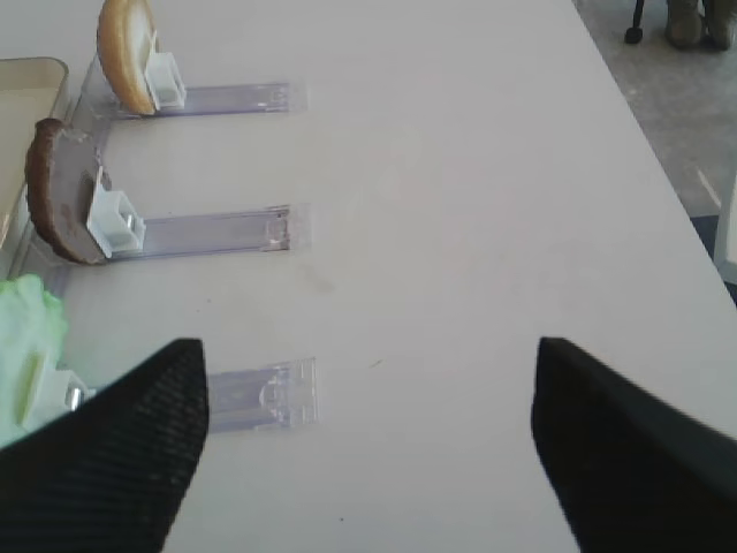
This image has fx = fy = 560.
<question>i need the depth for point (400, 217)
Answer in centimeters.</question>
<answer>about 40.7 cm</answer>
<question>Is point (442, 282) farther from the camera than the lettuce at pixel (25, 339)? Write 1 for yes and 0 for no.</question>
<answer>1</answer>
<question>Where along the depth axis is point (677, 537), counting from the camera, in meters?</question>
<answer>about 0.069 m</answer>
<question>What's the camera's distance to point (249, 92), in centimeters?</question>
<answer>about 49.0 cm</answer>
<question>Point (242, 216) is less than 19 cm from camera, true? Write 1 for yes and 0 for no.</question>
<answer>0</answer>
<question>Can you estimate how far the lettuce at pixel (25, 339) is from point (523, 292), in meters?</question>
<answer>about 0.286 m</answer>
